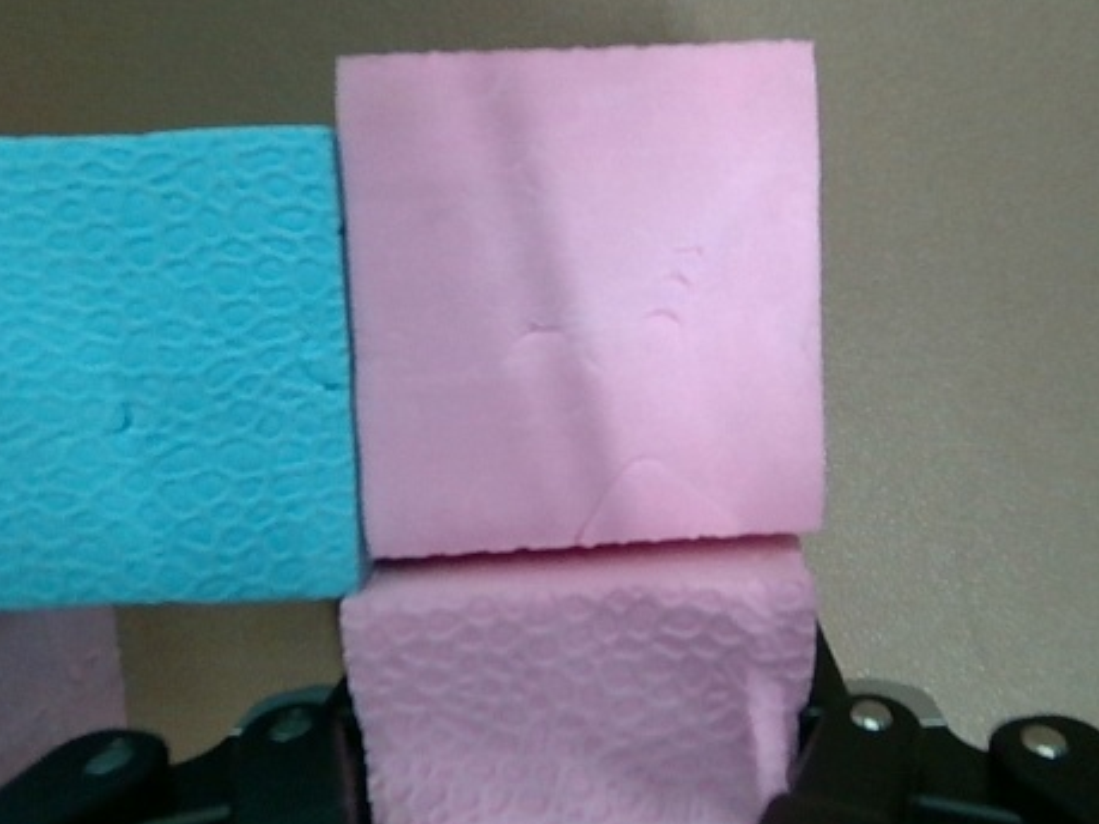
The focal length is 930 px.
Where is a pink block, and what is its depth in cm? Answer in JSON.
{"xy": [583, 226], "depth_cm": 11.3}
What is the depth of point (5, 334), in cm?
11.2
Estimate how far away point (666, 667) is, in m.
0.113
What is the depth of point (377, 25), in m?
0.172
